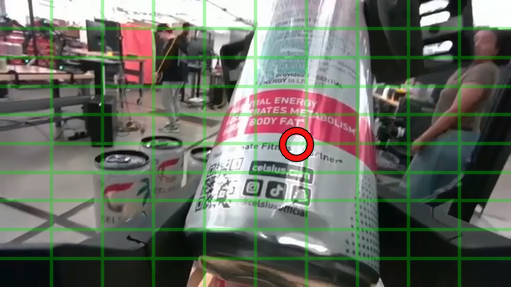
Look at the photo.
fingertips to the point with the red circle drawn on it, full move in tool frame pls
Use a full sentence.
The fingertips will meet the point with the red circle drawn on it after a gripper-frame move of 0.001 meters to the right, 0.031 meters up and 0.029 meters back.
